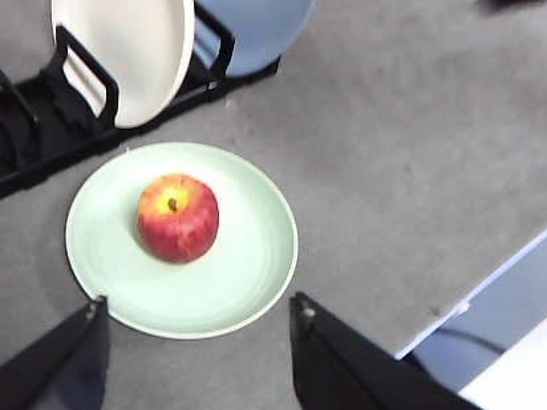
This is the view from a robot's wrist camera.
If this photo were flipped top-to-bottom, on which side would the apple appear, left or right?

Left

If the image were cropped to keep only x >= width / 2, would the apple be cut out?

Yes

